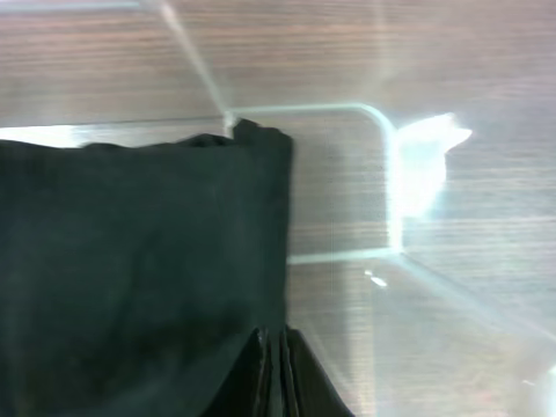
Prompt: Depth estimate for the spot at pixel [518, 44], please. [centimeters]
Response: 18.4 centimetres.

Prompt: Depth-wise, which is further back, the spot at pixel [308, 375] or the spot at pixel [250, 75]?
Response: The spot at pixel [250, 75].

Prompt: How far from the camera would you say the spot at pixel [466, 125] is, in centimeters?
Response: 18.4 centimetres.

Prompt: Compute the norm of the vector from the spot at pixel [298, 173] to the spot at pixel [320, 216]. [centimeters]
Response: 2.3 centimetres.

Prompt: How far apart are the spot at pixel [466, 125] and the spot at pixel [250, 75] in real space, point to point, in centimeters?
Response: 10.9 centimetres.

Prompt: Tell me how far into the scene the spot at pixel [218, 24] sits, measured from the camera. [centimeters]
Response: 17.3 centimetres.

